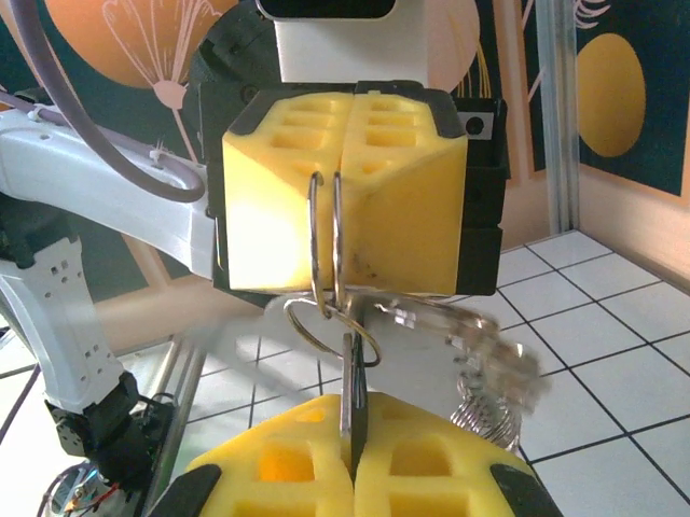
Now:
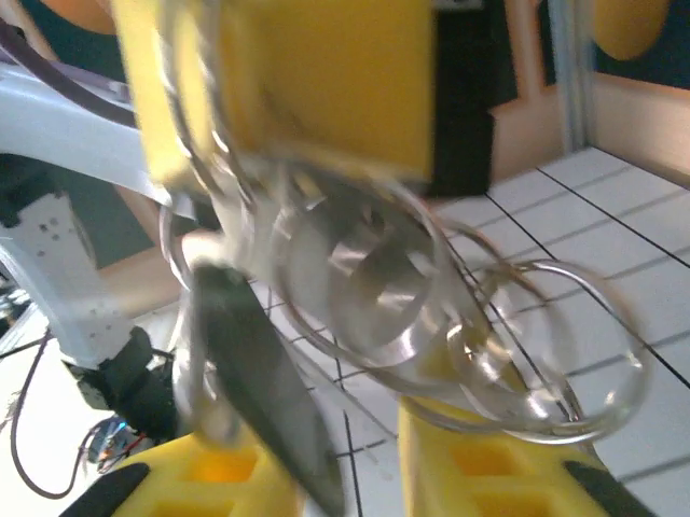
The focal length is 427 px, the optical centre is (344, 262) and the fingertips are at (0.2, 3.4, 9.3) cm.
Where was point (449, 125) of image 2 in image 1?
[464, 243]
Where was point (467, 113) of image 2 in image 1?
[480, 232]
